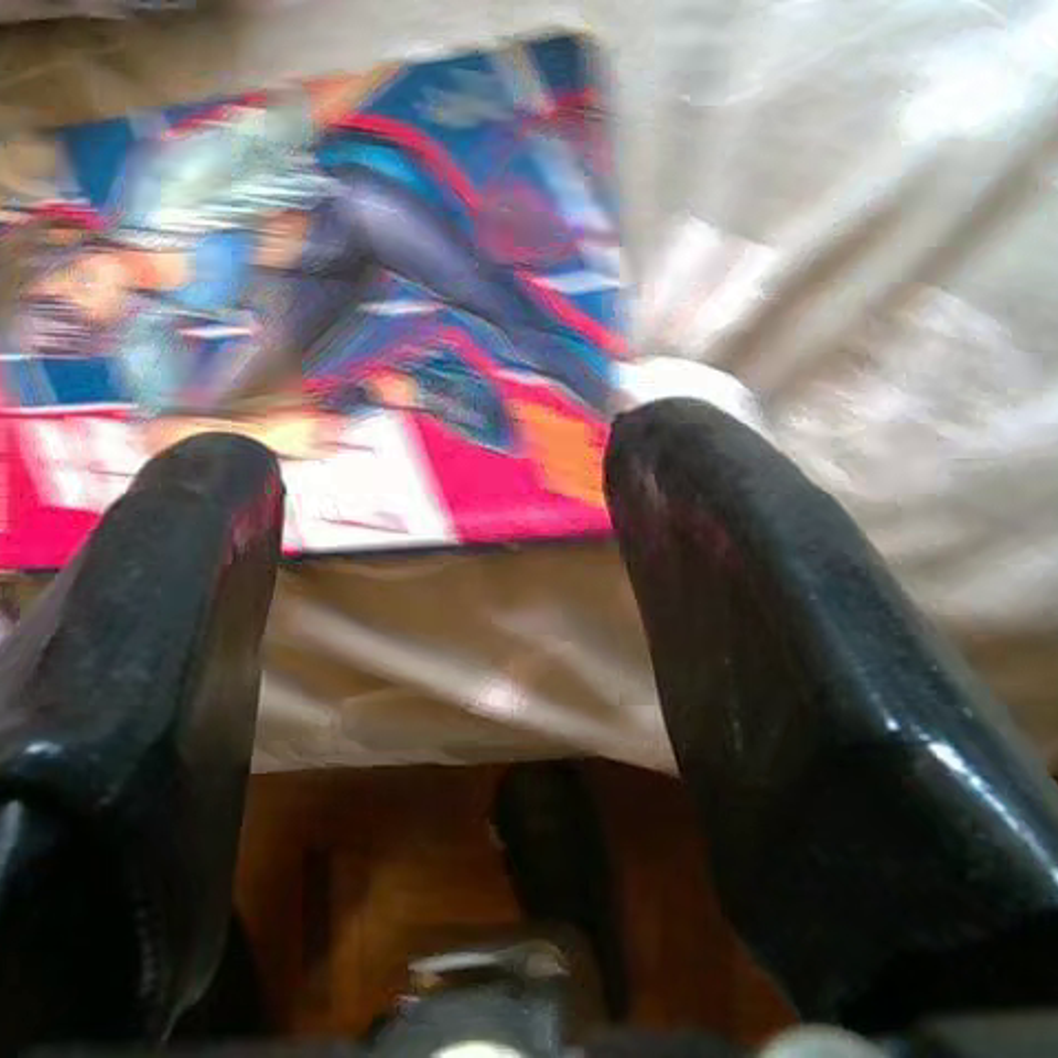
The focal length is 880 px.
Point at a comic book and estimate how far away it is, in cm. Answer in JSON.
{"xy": [358, 274], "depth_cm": 27.3}
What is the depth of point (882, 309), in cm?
25.7
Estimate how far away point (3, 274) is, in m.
0.298
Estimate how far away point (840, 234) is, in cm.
25.9
